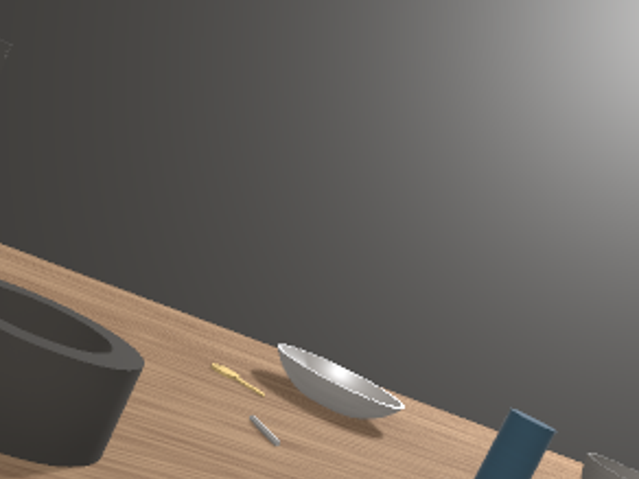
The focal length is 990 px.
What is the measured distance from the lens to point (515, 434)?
0.637m

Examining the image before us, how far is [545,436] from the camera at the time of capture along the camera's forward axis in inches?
25.03

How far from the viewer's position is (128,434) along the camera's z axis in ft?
1.656

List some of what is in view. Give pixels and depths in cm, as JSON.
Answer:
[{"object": "bowl", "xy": [331, 392], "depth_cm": 84.0}, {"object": "cylinder", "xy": [504, 473], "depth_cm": 63.5}]

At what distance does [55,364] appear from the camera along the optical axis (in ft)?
1.297

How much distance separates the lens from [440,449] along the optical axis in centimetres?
94.1
